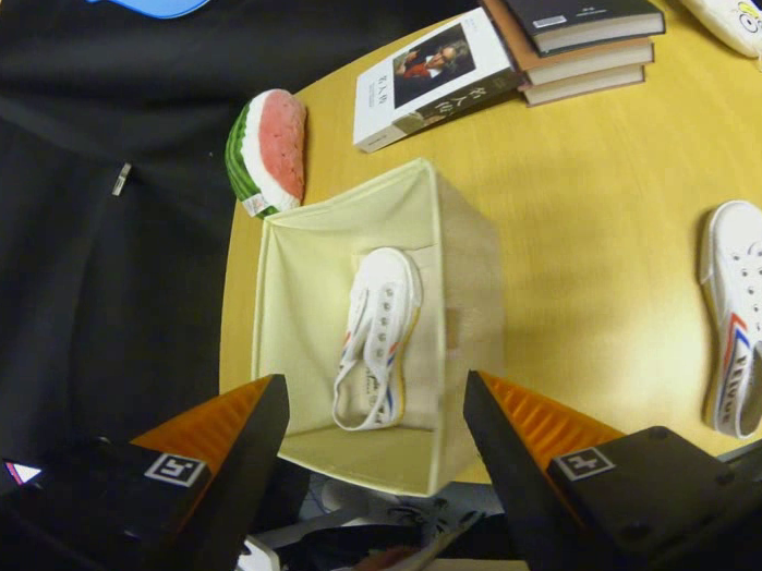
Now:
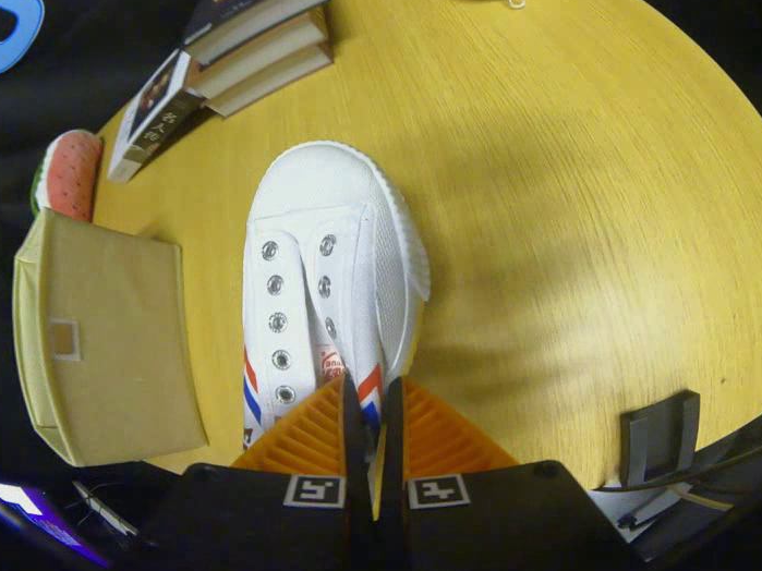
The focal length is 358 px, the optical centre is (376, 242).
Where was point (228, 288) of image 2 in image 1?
[571, 275]
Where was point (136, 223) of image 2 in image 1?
hidden
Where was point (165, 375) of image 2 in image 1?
[491, 364]
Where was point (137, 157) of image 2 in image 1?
[410, 126]
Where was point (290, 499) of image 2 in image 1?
on the gripper
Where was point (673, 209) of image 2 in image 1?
out of view
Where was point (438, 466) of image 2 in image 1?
on the gripper
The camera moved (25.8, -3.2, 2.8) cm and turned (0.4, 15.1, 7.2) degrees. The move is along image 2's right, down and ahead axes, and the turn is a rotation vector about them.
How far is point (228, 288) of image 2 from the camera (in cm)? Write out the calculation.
Match in image 1: (571, 275)
Lens distortion: too large to triangulate
Estimated depth ~ 33.5 cm
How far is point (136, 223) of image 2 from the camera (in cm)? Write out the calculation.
Match in image 1: hidden, so can't triangulate
Estimated depth ~ 44.8 cm
